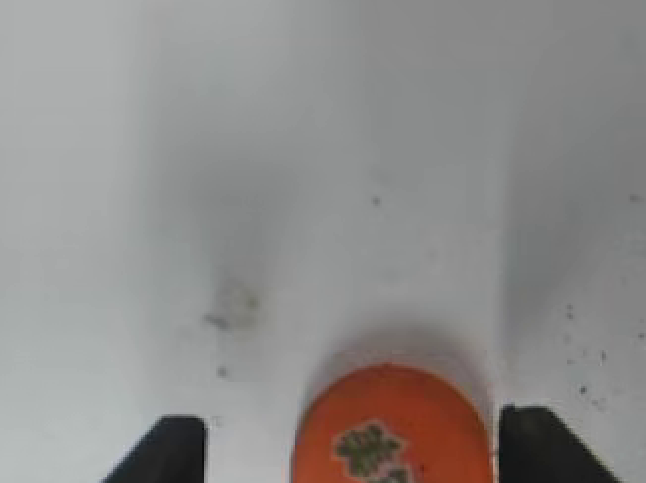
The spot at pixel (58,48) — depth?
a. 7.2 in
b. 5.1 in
b
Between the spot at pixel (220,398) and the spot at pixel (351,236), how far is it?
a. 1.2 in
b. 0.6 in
a
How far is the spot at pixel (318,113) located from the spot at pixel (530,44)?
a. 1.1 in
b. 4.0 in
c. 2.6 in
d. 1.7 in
a
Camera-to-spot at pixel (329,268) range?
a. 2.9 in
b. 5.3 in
b
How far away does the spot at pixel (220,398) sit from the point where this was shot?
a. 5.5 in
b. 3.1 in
a
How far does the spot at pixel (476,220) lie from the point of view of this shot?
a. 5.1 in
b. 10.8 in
a
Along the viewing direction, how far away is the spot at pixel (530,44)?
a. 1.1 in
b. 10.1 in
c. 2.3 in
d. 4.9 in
d
